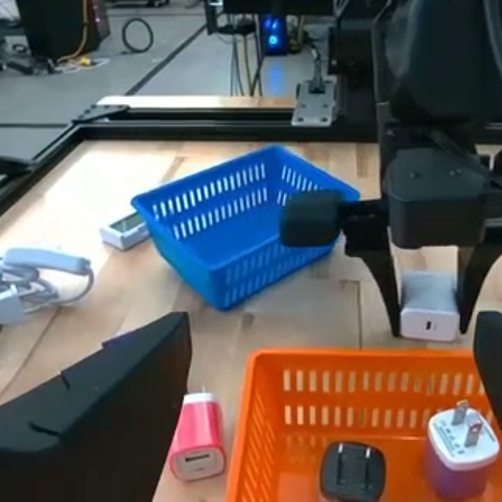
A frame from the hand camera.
Query: From the wrist camera view, is the white adapter at pixel (429, 315) on the gripper's left side? Return a boolean.
Result: false
Query: How deep is the white adapter at pixel (429, 315) relative to the fingertips, in the gripper's pointing direction? Reply in plain English.
Result: About 20cm along the axis.
Query: Would the hand remain short of the orange slotted plastic basket at pixel (325, 395) following a 8.6cm forward move along its axis? Return a boolean.
Result: true
Query: wrist cam says up or down from the gripper's centerline for the orange slotted plastic basket at pixel (325, 395)? Reply in plain English.
Result: It's down.
